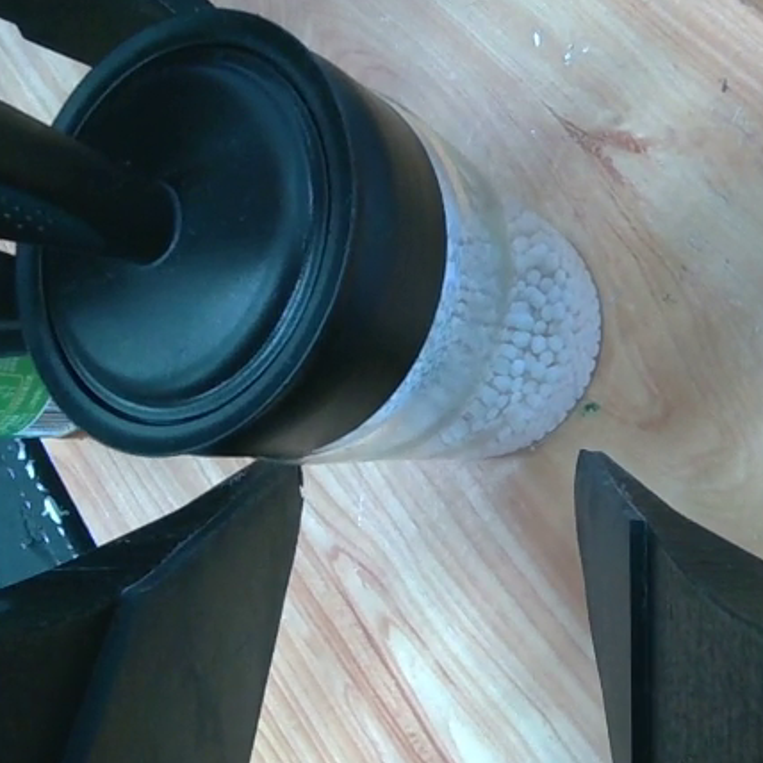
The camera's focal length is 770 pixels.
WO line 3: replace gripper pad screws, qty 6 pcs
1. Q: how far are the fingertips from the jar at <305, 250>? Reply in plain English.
The gap between the jaw tips and the jar at <305, 250> is about 6.8 centimetres.
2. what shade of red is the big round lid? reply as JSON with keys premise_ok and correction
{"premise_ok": false, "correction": "the big round lid is black, not red"}
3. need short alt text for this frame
A clear container with a dark top and white pellets inside stands on a wooden surface between two gripper fingers.
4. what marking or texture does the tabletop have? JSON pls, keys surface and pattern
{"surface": "tabletop", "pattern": "streaky wood grain"}
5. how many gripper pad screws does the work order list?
6 pcs
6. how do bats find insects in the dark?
Most insect-eating bats use echolocation, making calls and listening for the echoes.
